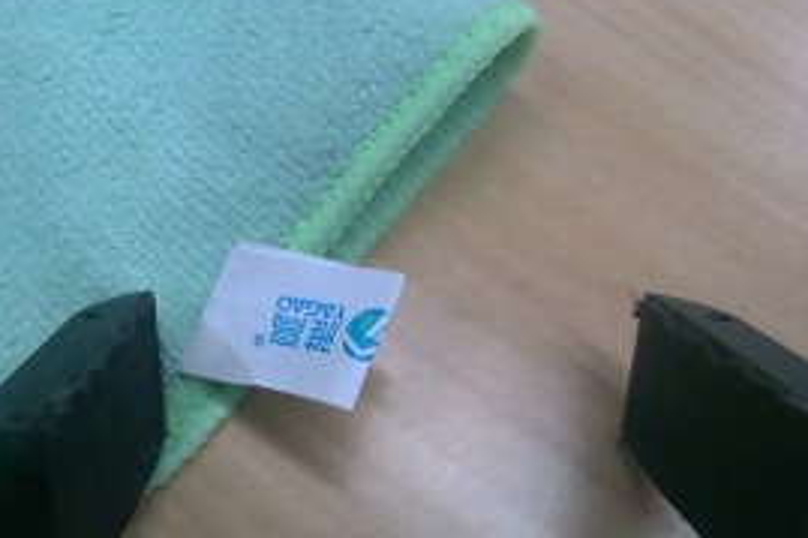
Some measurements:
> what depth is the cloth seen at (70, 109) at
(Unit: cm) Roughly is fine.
12 centimeters.
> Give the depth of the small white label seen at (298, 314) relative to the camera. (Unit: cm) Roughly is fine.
9 centimeters.
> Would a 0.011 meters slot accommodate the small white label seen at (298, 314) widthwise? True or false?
False.
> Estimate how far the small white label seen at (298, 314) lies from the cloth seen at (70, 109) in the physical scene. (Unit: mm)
66 millimeters.
